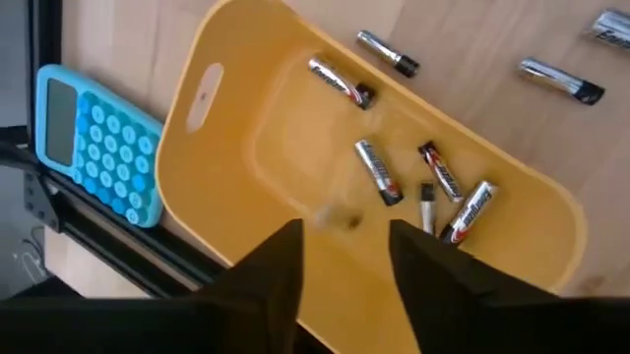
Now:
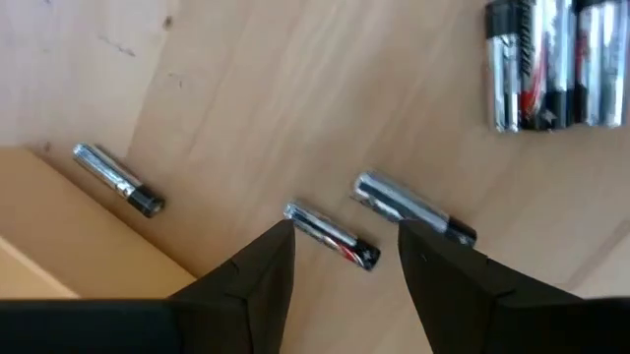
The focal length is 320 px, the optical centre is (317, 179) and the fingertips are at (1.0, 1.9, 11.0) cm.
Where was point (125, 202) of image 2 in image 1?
[392, 67]
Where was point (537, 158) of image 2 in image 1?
out of view
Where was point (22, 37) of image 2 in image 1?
out of view
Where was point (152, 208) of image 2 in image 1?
[413, 70]
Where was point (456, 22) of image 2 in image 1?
out of view
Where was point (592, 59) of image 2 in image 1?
out of view
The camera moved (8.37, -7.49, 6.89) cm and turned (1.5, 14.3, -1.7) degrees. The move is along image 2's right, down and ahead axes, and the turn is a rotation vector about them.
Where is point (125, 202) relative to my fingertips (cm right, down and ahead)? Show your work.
Match in image 1: (392, 67)
Lens distortion: small
Without the rotation = (392, 67) rotated by (-1.5, -14.3, 1.7) degrees = (314, 80)
Disparity in x = 314 - 125 = 189 px
Pixels from centre = 314 - 317 = -3 px
Depth = (focal length * move right - pixels from centre * move ahead) / disparity = (320 * 8.37 - (-3) * 6.89) / 189 = (2678.4 - (-20.67)) / 189 = 2699.07 / 189 = 14.3 cm
Right of the camera = (x - centre x) * depth / focal length = (125 - 317) * 14.3 / 320 = -8.6 cm
Down from the camera = (y - centre y) * depth / focal length = (202 - 179) * 14.3 / 320 = 1.0 cm
From the fingertips = (right, down, depth) - fingertips = (-8.6, 1.0, 14.3) - (1.0, 1.9, 11.0) = (-9.6, -0.9, 3.3) cm
Between the fingers? no
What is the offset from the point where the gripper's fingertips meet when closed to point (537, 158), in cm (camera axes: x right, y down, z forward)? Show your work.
Match in image 1: out of view, so can't triangulate
Depth ≈ 11.8 cm
Right of the camera = (x - centre x) * depth / focal length = (537 - 317) * 11.8 / 320 = 8.1 cm
Down from the camera = (y - centre y) * depth / focal length = (158 - 179) * 11.8 / 320 = -0.8 cm
From the fingertips = (right, down, depth) - fingertips = (8.1, -0.8, 11.8) - (1.0, 1.9, 11.0) = (7.1, -2.7, 0.8) cm
Between the fingers? no
